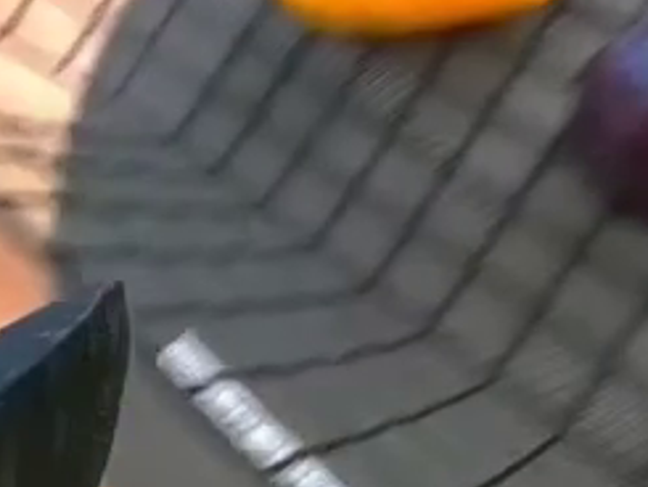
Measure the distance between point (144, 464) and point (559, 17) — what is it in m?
0.239

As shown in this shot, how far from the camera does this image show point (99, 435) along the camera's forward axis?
99mm

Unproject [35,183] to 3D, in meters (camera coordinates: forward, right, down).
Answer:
(0.407, -0.136, -0.029)

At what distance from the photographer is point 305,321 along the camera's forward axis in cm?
33.4

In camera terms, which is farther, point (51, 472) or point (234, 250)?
point (234, 250)

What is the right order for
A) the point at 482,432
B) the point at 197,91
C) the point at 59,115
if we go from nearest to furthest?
the point at 482,432 < the point at 197,91 < the point at 59,115

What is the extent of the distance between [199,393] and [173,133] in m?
0.113

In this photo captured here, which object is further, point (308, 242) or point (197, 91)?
point (197, 91)

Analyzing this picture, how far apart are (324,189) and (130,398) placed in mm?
118

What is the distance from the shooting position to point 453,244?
315 mm

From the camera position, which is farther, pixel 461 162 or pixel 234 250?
pixel 234 250

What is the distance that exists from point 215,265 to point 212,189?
33mm

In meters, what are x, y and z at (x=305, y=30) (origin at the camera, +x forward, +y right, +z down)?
(0.358, -0.008, -0.091)

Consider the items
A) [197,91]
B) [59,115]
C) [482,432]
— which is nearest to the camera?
[482,432]

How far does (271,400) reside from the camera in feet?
1.097

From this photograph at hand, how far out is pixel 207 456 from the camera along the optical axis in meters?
0.342

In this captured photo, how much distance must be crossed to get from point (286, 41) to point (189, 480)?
0.183m

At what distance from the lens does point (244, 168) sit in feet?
1.177

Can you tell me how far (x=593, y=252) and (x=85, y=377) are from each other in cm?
23.1

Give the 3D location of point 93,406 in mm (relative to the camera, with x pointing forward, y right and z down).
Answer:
(97, -26, 18)

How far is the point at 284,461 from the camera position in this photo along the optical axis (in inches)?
12.91

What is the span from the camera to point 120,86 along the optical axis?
39.6cm

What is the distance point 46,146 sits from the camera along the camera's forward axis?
1.341 feet
